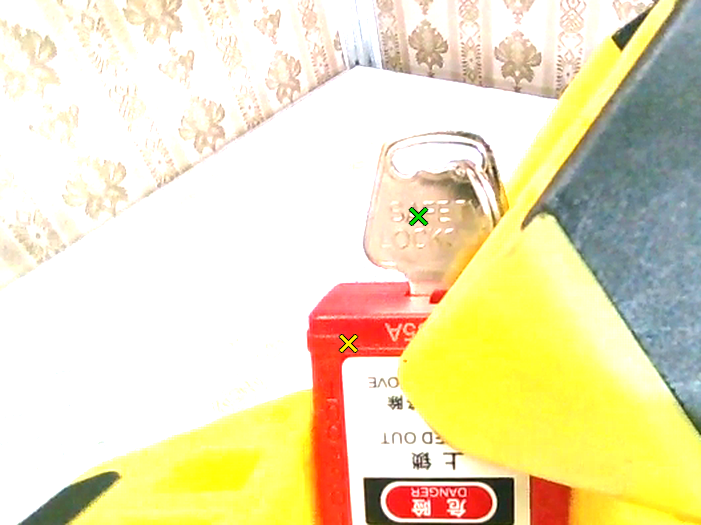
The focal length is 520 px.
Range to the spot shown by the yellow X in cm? 7.5 cm.
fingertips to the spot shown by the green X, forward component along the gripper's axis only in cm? 0.7 cm.
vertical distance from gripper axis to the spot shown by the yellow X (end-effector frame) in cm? 2.4 cm up.
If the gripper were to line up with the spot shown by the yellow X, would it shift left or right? Left.
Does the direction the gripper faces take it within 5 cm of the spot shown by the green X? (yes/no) Yes.
